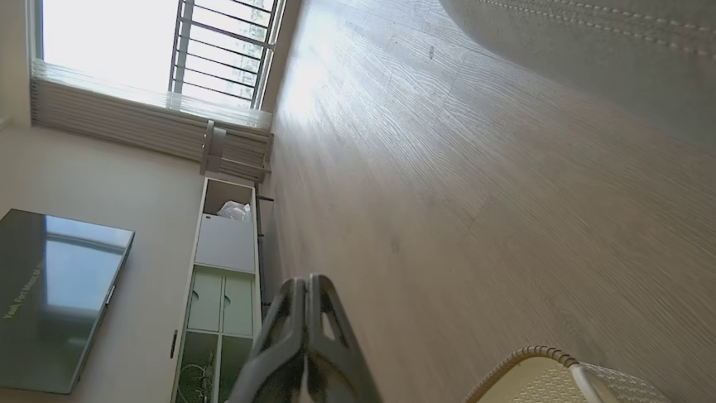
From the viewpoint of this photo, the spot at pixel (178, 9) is 306.1 cm away.
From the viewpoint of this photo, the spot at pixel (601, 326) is 52.5 cm away.
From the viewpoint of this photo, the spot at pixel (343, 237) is 138.9 cm away.
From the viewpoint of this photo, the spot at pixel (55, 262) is 187.8 cm away.
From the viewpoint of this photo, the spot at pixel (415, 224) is 97.8 cm away.
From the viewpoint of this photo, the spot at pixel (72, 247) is 200.0 cm away.
